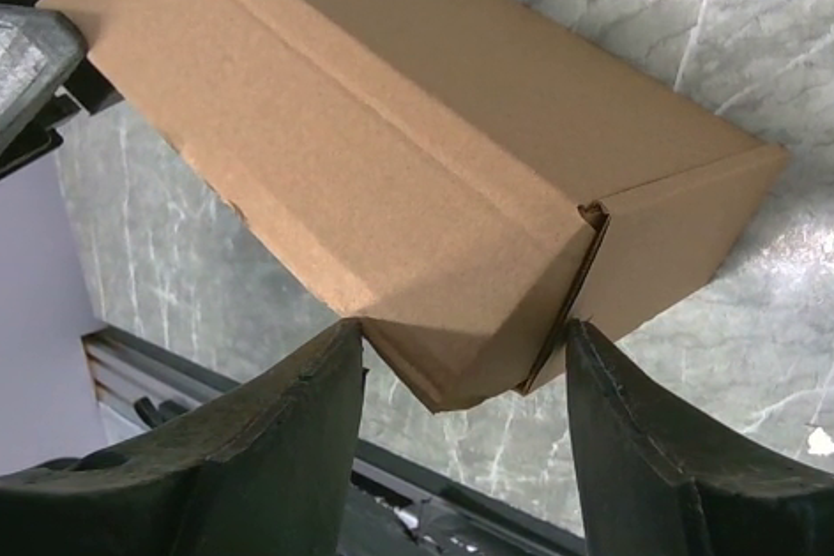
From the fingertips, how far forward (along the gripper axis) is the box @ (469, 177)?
Approx. 2.1 cm.
